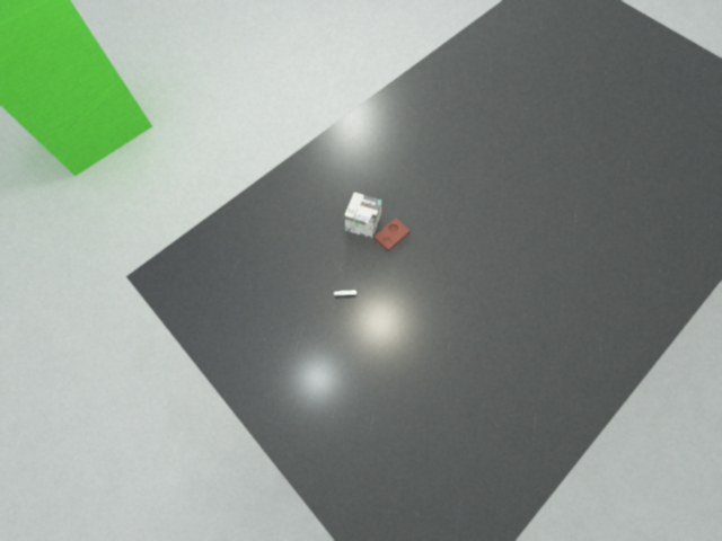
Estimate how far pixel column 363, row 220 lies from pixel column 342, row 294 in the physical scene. around 20.4 centimeters
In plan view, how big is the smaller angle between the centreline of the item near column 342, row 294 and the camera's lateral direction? around 3°
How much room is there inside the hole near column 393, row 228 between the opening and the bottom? around 0.8 centimeters
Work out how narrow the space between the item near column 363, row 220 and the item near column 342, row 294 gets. around 17.2 centimeters
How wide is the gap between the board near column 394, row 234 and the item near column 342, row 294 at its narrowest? around 15.3 centimeters
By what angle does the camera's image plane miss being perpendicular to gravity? around 23°
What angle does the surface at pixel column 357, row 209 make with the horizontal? around 0°
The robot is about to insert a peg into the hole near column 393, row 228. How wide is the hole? around 2.8 centimeters
